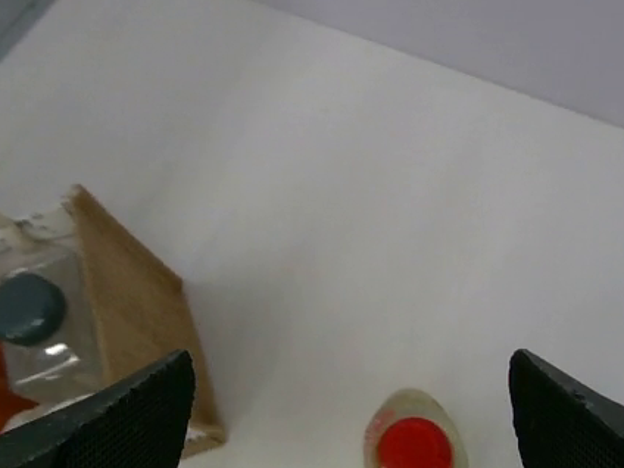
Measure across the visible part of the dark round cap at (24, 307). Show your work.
Actual span ≈ 3.7 cm
Edges: (1, 284), (52, 335)
Span in pixels = √((52 - 1)² + (335 - 284)²) = 72 px
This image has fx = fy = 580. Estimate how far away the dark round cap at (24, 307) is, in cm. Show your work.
Distance from the camera = focal length · actual span / span in pixels = 580 · 3.7 / 72 = 29.8 cm
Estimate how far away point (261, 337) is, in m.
0.459
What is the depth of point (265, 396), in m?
0.440
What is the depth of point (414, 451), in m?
0.219
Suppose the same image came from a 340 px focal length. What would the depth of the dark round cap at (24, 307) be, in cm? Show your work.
Distance from the camera = focal length · actual span / span in pixels = 340 · 3.7 / 72 = 17.5 cm
